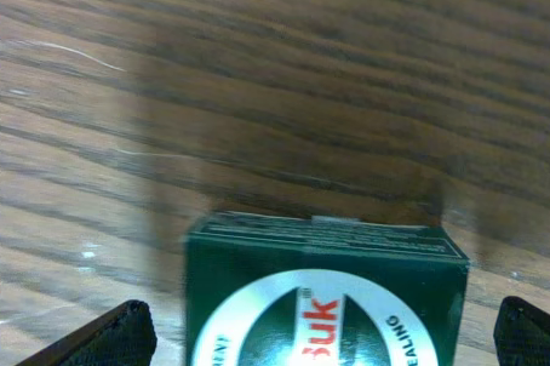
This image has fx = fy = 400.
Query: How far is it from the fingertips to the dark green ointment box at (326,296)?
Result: Approximately 1.5 cm
